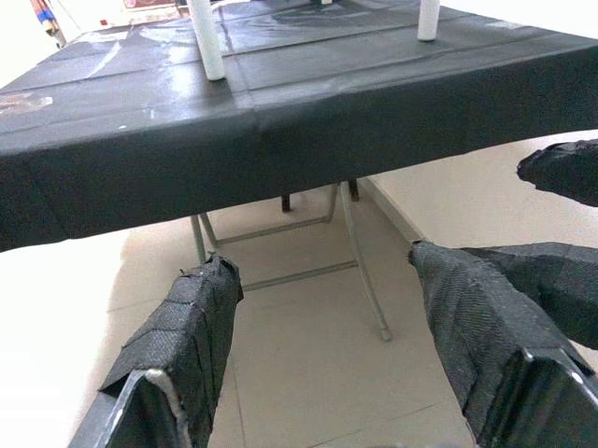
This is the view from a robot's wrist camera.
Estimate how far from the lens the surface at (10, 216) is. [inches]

~16.3 in.

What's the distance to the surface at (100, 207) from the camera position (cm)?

~42.9 cm.

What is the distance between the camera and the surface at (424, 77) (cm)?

~44.6 cm.

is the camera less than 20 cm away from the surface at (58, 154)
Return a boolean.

False

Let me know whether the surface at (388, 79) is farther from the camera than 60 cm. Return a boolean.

False

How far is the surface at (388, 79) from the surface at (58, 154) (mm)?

~372 mm.

